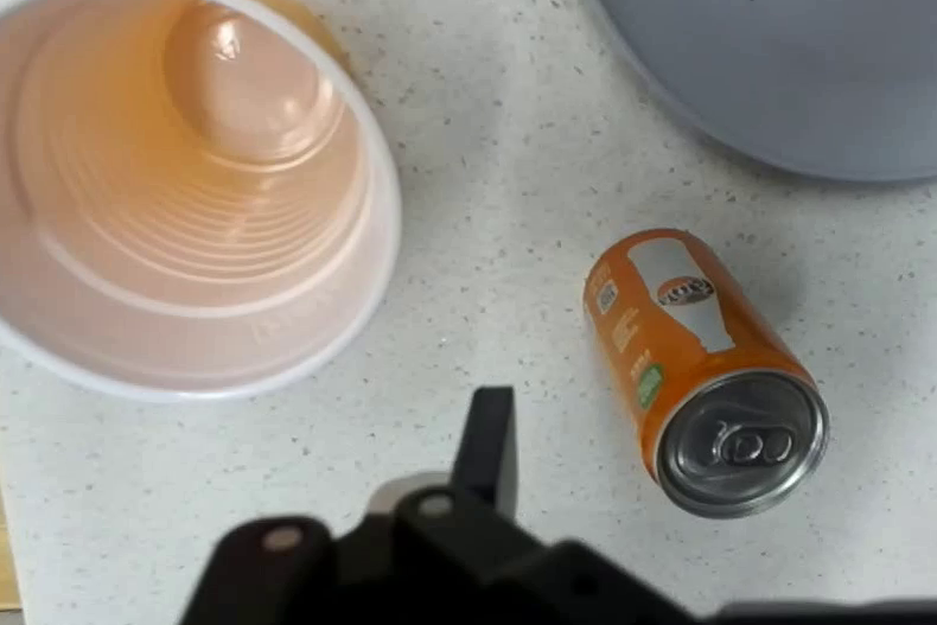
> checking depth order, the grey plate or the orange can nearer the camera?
The orange can.
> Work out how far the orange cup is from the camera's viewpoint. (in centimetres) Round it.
24 centimetres.
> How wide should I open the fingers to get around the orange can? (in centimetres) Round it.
5 centimetres.
